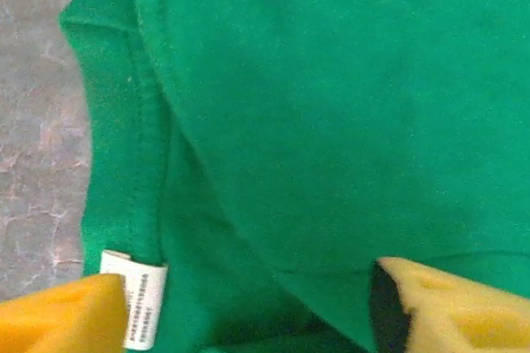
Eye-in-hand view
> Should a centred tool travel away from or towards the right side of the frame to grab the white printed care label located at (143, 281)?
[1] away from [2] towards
[1] away from
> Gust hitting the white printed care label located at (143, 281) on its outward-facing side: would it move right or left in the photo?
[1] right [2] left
[1] right
